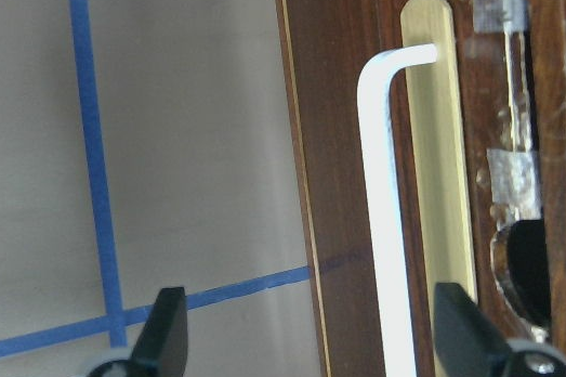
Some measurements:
Prompt: right shift needed to reach the white bar handle?
Response: yep

Prompt: What is the remaining forward travel for the fingers to reach the white bar handle?
Response: The white bar handle: 4.1 cm.

Prompt: Seen from my wrist camera, is the white bar handle above or below my line, and how far?
Response: 7.3 cm up relative to the gripper axis.

